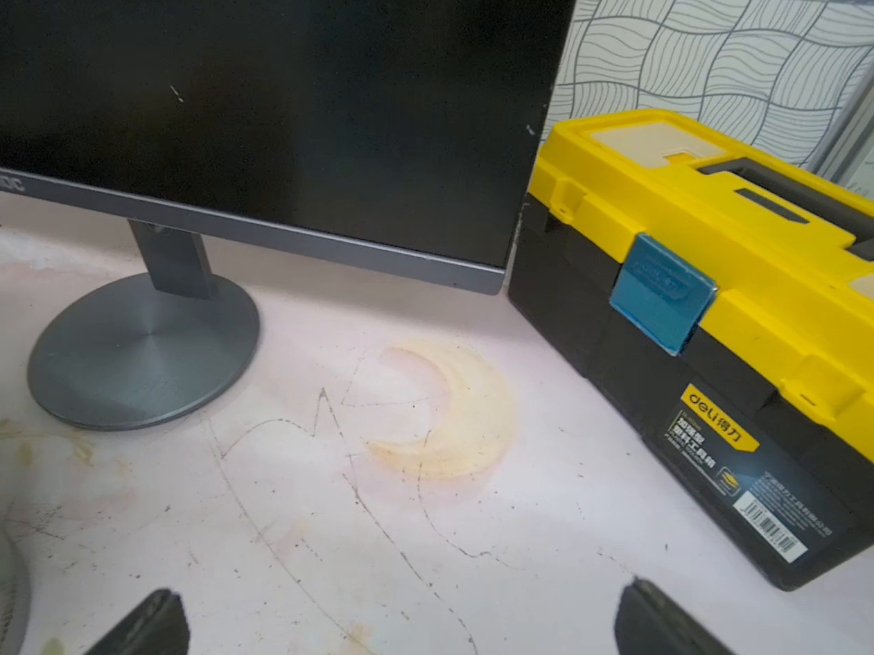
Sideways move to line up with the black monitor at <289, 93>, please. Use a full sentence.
I need to move sideways to line up with the black monitor at <289, 93>, and the move is 5.2 centimetres to the left.

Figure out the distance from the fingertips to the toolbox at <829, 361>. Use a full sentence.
The distance separating the toolbox at <829, 361> from the fingertips is 27.8 centimetres.

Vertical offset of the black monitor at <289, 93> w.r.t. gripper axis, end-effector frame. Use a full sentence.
According to the wrist camera, the black monitor at <289, 93> sits relative to the claw's center line at 8.8 centimetres up.

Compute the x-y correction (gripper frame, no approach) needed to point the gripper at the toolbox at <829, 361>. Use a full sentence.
The in-plane displacement from the gripper axis to the toolbox at <829, 361> amounts to 22.8 centimetres to the right and 3.0 centimetres down.

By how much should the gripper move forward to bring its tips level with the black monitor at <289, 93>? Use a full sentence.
The remaining forward travel before the fingers are even with the black monitor at <289, 93> is 18.2 centimetres.

